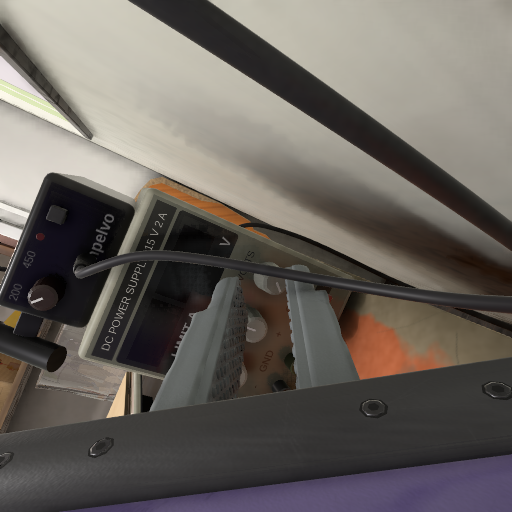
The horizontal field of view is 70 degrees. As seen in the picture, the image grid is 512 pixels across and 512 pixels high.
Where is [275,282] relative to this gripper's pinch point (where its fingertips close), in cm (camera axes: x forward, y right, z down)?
(1.5, 0.5, -0.4)

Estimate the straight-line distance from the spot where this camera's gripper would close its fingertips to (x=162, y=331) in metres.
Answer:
0.063

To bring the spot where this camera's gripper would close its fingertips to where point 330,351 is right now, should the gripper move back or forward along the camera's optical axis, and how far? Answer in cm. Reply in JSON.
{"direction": "back", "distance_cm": 8.3}

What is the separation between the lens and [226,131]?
0.873 feet

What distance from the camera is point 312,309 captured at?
5.04 inches

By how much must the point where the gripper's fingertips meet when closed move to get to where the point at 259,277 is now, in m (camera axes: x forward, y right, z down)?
(0.019, -0.003, -0.007)

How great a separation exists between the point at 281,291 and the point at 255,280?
17mm

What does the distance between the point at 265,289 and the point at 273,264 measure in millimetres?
16

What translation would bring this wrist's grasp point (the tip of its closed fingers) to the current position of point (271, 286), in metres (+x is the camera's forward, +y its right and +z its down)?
(0.014, 0.003, -0.002)

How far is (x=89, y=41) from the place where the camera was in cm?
20.3

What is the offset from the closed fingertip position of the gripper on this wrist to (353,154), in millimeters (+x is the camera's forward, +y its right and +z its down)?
(13, 48, -74)

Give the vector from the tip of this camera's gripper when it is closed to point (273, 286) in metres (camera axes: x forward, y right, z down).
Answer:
(0.015, 0.004, -0.002)

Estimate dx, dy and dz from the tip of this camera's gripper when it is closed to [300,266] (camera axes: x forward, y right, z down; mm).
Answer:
(-10, 16, -14)

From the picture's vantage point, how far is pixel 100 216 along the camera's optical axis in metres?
0.205

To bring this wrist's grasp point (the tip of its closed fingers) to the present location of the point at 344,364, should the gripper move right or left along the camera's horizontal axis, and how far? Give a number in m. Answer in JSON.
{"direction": "right", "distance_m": 0.018}

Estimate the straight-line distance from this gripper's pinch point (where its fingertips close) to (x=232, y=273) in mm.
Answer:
30

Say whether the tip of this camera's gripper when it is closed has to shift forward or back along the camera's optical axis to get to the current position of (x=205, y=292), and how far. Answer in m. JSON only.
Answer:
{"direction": "forward", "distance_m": 0.020}

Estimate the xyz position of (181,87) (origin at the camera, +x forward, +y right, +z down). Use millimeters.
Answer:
(212, -43, -98)

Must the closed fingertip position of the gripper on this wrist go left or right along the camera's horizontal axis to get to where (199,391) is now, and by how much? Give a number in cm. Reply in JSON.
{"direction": "left", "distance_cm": 2.0}
